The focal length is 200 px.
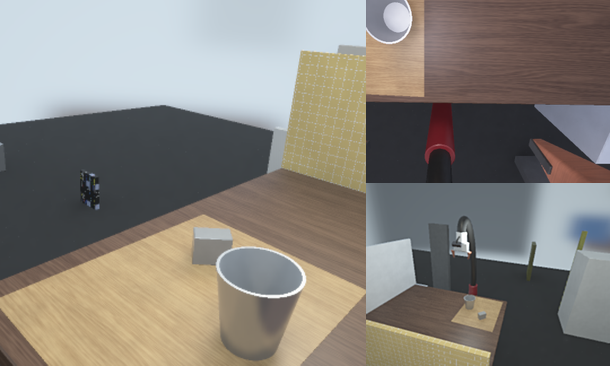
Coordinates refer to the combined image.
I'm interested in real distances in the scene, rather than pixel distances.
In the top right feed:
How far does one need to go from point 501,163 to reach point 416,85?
1451 mm

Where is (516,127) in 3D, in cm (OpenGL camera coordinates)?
(21.8, -30.2, -164.4)

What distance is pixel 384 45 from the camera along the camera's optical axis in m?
0.435

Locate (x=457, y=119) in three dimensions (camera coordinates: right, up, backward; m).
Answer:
(-0.241, -0.226, -1.519)

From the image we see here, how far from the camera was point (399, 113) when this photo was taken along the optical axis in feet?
4.605

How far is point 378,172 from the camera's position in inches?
59.97

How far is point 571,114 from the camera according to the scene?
1171 millimetres

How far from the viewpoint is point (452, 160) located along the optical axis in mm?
546

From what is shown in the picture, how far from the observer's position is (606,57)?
0.559 meters

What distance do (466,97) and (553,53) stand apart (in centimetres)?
22.7

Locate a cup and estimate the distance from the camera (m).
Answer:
[386,14], 0.417 m

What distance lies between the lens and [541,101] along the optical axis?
564 millimetres

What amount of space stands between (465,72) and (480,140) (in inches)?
47.74

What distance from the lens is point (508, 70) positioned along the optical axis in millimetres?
518
